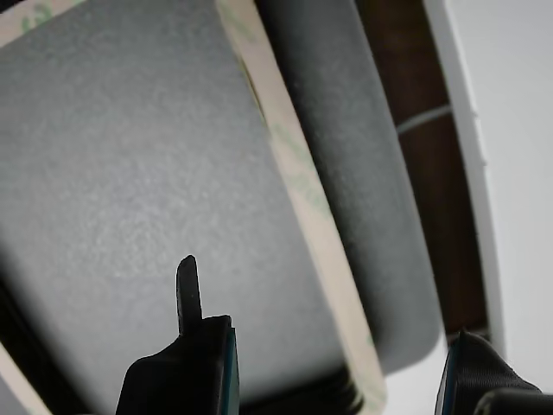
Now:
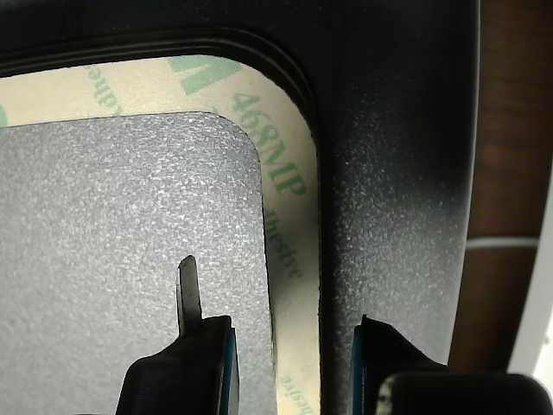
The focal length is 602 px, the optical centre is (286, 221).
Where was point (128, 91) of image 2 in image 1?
out of view
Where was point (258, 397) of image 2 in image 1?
[268, 202]
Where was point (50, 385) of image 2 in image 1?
[106, 267]
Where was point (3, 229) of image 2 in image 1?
[47, 137]
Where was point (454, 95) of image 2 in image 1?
out of view
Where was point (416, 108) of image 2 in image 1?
out of view
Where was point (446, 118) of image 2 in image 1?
out of view
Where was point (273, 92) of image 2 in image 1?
out of view
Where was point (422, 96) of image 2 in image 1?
out of view
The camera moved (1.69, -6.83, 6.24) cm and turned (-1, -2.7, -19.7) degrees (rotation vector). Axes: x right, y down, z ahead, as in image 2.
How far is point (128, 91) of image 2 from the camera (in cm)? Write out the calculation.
Same point in image 1: out of view, so can't triangulate
Estimated depth ≈ 10.3 cm
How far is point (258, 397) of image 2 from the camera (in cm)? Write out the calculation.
Same point in image 1: (268, 202)
Lens distortion: too large to triangulate
Estimated depth ≈ 18.4 cm
